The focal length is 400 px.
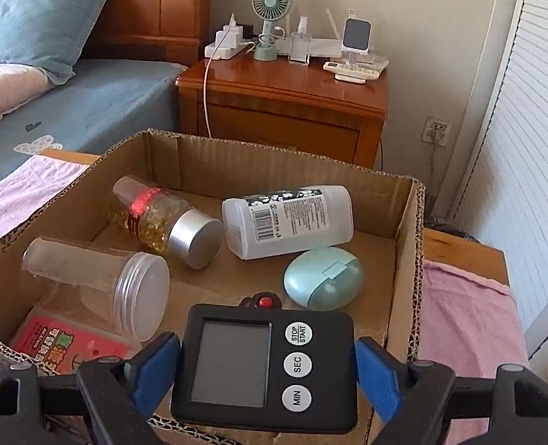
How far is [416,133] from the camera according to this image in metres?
1.206

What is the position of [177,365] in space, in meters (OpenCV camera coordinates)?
(-0.031, 0.046, 0.123)

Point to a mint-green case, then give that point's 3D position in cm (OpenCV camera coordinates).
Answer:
(322, 281), at (3.2, 3.8, 26.2)

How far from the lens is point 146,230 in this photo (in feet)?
0.926

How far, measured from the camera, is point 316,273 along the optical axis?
0.881ft

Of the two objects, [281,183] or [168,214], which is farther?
[281,183]

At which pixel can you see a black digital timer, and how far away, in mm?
(265, 368), 121 mm

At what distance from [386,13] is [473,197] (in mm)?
591

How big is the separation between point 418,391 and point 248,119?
852mm

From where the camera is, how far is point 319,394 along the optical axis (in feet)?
0.375

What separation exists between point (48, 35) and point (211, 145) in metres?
0.795

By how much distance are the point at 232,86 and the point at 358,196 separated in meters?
0.602

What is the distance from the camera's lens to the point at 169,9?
0.950 metres

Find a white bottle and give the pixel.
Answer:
(287,224)

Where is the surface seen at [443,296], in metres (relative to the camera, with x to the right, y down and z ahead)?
(0.138, 0.059, 0.305)

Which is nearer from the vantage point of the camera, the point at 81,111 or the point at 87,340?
the point at 87,340

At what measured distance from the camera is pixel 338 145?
876 millimetres

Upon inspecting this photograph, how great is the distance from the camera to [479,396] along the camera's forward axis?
0.080 metres

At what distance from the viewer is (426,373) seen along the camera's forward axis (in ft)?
0.284

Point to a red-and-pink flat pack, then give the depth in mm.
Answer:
[69,346], 218 mm

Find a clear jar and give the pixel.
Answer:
(102, 278)

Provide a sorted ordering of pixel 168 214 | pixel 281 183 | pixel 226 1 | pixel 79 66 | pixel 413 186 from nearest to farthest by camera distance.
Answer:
1. pixel 168 214
2. pixel 413 186
3. pixel 281 183
4. pixel 79 66
5. pixel 226 1

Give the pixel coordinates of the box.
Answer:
[407, 267]
